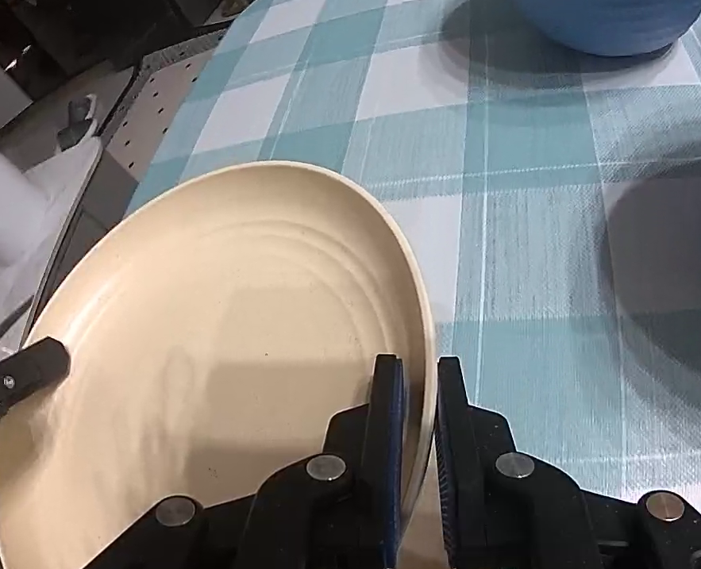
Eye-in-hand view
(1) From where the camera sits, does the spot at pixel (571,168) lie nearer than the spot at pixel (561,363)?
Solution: no
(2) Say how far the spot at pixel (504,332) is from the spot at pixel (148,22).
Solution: About 196.5 cm apart.
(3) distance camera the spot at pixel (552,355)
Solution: Roughly 19.0 cm.
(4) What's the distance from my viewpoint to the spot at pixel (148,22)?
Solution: I'd say 161.3 cm.
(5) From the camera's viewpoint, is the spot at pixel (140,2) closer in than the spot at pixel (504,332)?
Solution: no
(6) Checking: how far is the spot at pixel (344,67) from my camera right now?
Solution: I'd estimate 35.1 cm.
